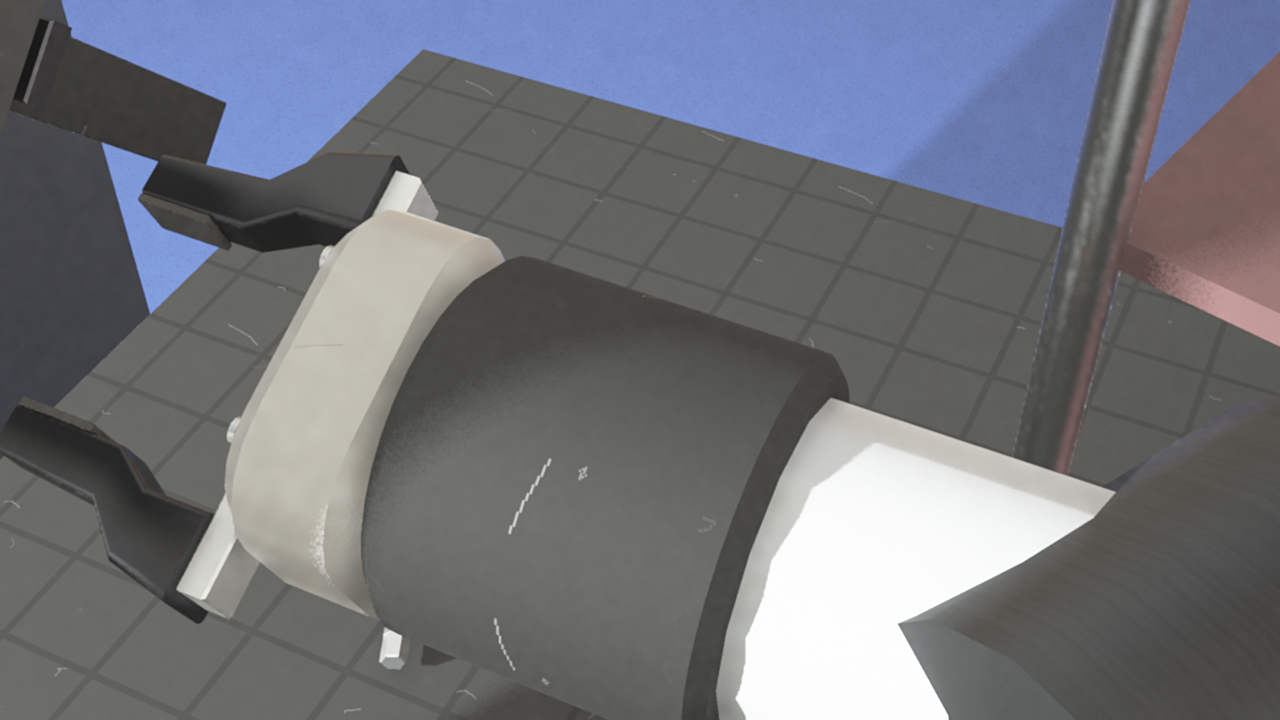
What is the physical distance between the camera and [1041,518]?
0.250 meters

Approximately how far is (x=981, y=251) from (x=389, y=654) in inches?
12.69

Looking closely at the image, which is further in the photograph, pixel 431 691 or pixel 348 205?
pixel 431 691

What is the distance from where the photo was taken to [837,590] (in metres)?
0.247

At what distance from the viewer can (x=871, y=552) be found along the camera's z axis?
248 mm

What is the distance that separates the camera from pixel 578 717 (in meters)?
0.553

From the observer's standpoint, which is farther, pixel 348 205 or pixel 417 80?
pixel 417 80

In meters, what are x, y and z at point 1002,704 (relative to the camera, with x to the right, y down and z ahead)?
(0.050, 0.047, 0.229)

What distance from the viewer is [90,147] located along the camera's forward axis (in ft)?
3.354

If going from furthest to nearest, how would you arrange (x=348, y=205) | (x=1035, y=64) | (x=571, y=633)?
(x=1035, y=64) > (x=348, y=205) > (x=571, y=633)

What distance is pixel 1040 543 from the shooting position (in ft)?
0.808

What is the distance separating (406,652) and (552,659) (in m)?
0.307

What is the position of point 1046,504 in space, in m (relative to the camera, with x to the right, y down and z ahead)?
(0.062, 0.022, 0.251)

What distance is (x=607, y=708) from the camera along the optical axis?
10.49 inches

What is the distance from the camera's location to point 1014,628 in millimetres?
229

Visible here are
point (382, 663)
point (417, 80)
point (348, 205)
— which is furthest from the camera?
point (417, 80)

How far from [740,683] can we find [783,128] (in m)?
2.072

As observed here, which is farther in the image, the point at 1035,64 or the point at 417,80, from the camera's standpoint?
the point at 1035,64

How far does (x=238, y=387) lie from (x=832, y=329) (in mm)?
243

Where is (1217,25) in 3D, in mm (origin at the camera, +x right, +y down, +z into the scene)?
(858, -497, 2469)

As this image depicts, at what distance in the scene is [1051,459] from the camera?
362 millimetres

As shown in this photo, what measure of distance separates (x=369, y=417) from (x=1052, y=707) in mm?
116

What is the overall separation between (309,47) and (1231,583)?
2.331m
